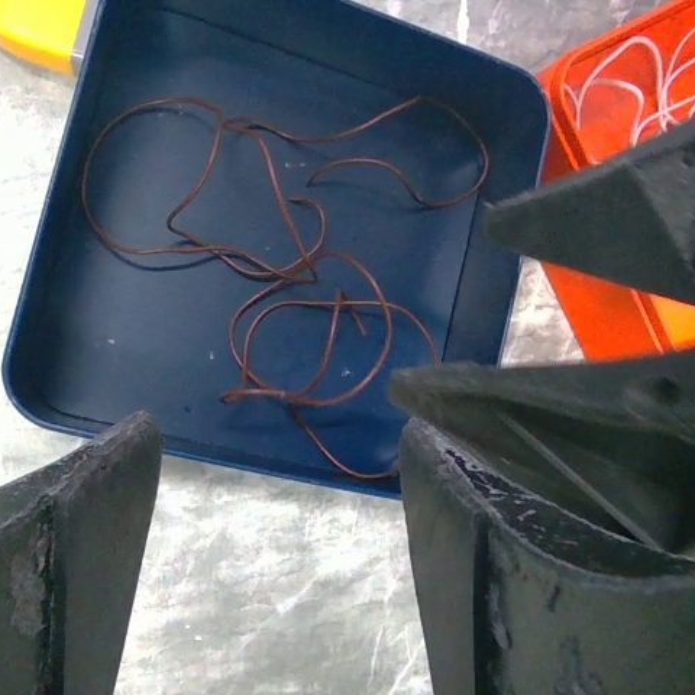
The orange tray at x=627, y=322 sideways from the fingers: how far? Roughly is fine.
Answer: Right by 0.16 m.
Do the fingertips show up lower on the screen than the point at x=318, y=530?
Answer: No.
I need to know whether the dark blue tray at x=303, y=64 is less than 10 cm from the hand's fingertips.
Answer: No.
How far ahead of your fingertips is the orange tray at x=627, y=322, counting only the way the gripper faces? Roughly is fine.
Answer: 0.11 m.
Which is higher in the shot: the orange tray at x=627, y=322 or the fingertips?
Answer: The orange tray at x=627, y=322.
